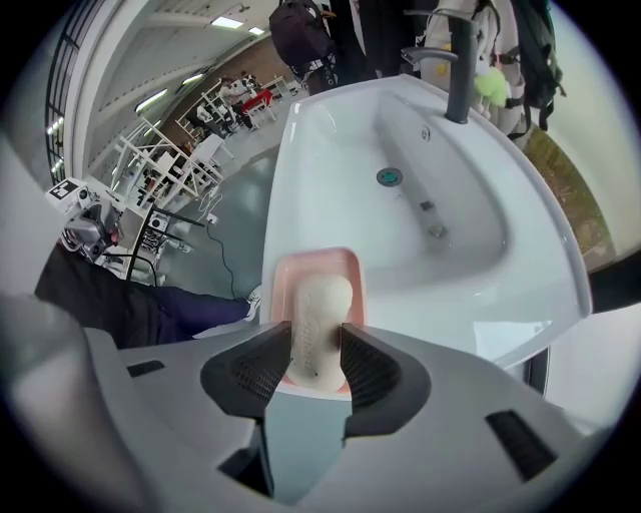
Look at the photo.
nearer the camera, the surface at (x=386, y=269) or the surface at (x=221, y=157):
the surface at (x=386, y=269)
nearer the camera, the surface at (x=354, y=271) or the surface at (x=380, y=364):
the surface at (x=380, y=364)
nearer the camera, the surface at (x=193, y=206) or the surface at (x=235, y=137):
the surface at (x=193, y=206)
